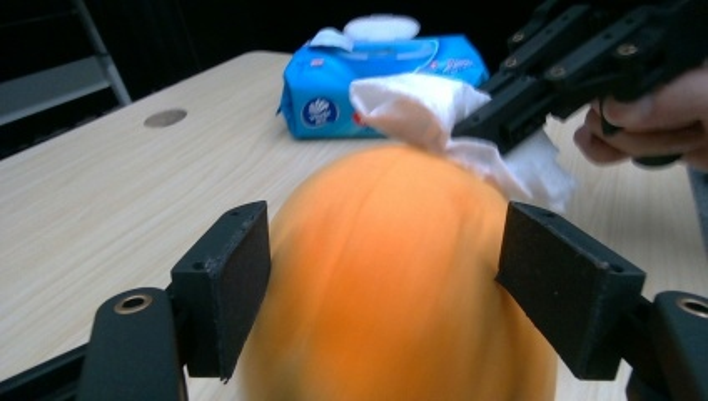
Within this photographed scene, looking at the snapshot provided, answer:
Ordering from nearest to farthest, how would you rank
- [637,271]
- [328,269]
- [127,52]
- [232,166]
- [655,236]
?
[637,271] → [328,269] → [655,236] → [232,166] → [127,52]

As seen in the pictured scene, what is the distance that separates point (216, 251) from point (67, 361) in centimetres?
2.9

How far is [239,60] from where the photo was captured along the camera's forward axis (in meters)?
0.596

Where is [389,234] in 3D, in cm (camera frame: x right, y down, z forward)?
(1.1, 1.0, 11.0)

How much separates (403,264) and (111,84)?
219.4cm

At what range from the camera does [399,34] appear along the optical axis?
1.335 ft

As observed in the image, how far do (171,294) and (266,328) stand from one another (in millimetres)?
36

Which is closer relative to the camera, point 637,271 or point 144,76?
point 637,271

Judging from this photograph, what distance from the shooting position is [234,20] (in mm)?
1386

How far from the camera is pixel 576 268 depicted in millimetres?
71

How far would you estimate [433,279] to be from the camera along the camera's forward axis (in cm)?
9.4

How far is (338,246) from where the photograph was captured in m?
0.106

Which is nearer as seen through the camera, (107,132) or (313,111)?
(313,111)

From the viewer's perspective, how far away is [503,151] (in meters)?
0.150

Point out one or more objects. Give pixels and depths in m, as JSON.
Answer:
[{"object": "plush toy", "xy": [401, 218], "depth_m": 0.116}]

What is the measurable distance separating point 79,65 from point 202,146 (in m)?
1.850

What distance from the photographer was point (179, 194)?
0.311m

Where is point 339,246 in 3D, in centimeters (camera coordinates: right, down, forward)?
(-0.4, 1.3, 10.6)
